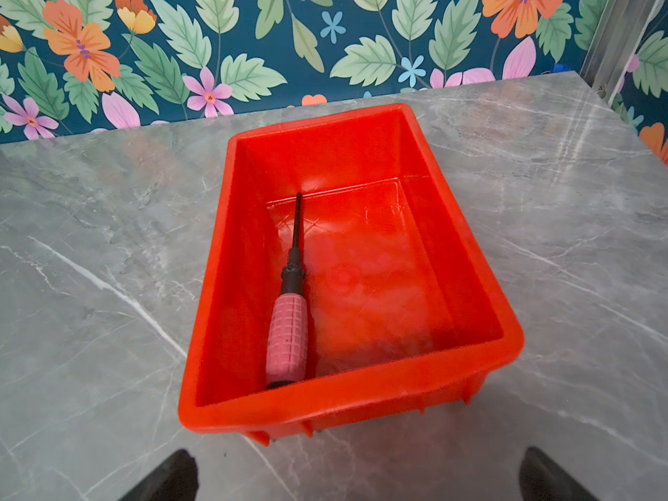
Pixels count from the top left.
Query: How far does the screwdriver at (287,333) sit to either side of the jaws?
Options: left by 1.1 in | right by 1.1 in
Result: left by 1.1 in
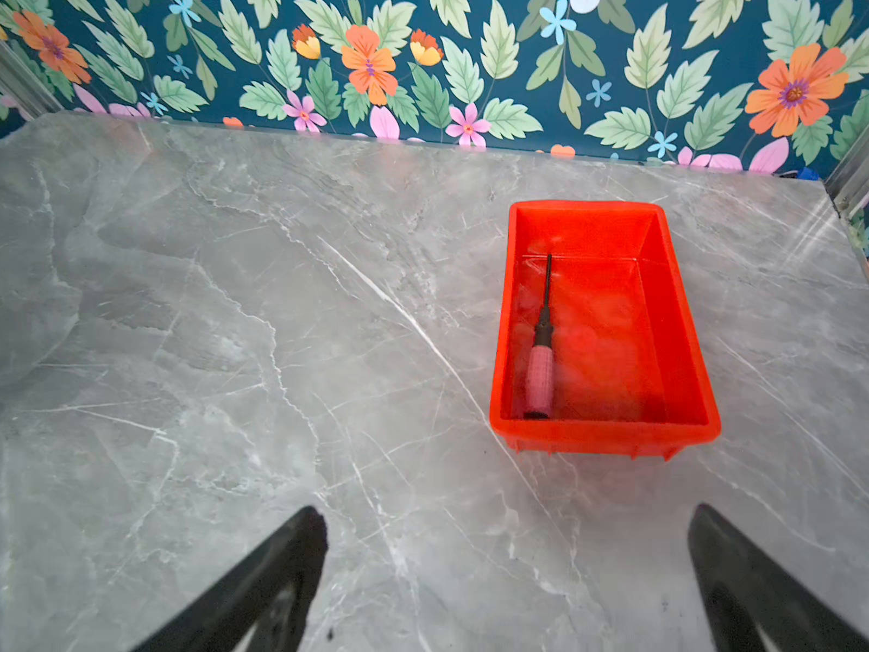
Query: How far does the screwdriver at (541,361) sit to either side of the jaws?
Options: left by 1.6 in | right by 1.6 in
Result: right by 1.6 in
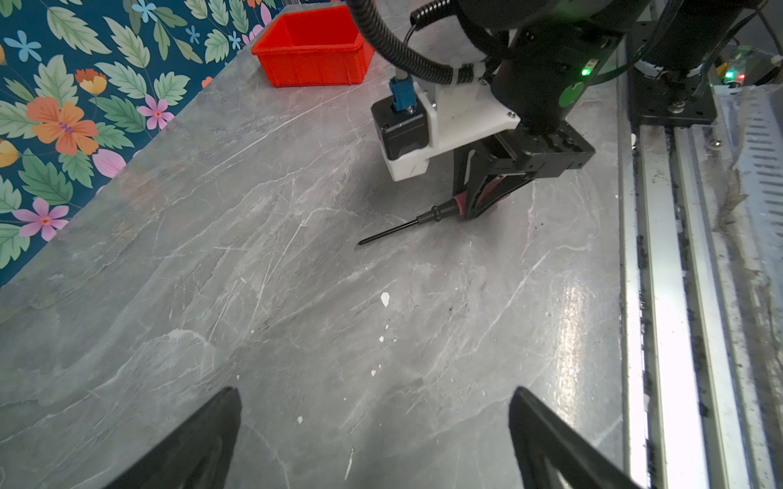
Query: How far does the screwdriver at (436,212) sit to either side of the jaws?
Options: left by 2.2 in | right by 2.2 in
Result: right by 2.2 in
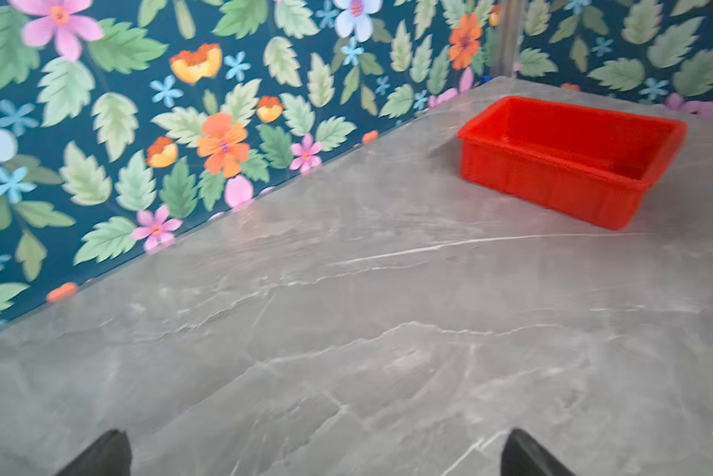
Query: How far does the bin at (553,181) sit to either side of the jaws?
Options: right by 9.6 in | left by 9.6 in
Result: right by 9.6 in
